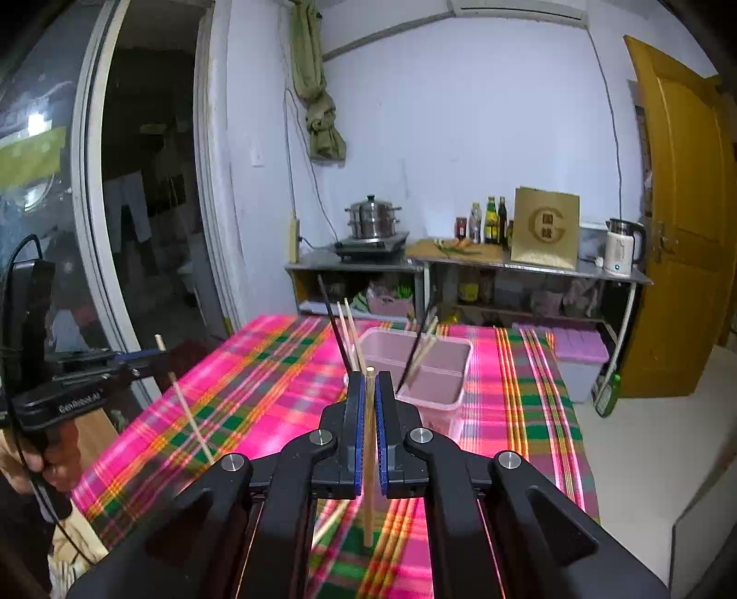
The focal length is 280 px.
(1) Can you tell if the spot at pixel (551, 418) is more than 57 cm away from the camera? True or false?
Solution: False.
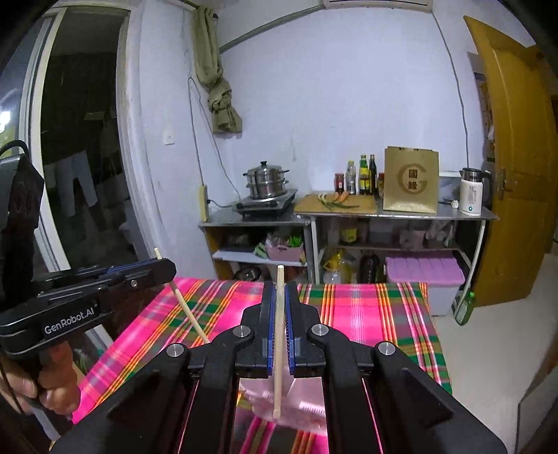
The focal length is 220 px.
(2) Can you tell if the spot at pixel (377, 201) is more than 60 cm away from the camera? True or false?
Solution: True.
